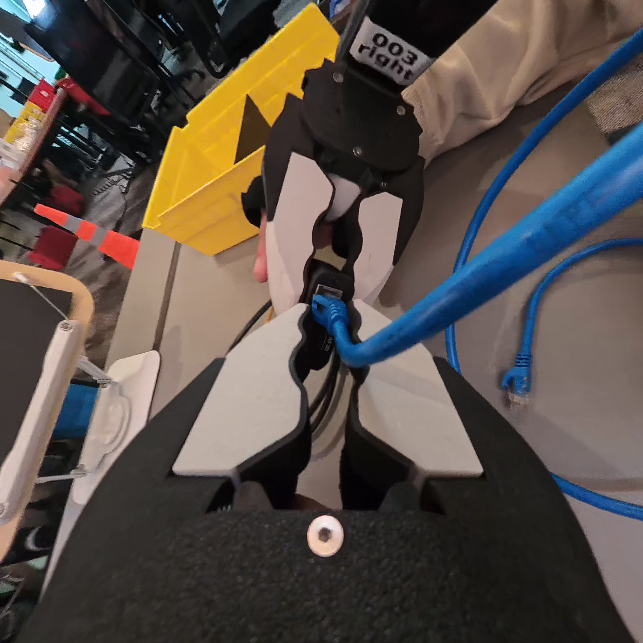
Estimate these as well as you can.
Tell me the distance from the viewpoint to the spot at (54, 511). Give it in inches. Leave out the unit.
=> 57.4
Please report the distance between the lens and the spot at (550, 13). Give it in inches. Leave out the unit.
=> 8.7
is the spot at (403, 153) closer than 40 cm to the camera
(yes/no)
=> Yes
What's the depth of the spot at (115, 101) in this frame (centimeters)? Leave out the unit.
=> 231.3
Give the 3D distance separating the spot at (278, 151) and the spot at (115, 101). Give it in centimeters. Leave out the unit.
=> 304.6
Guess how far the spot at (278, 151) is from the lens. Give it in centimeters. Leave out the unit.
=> 15.8
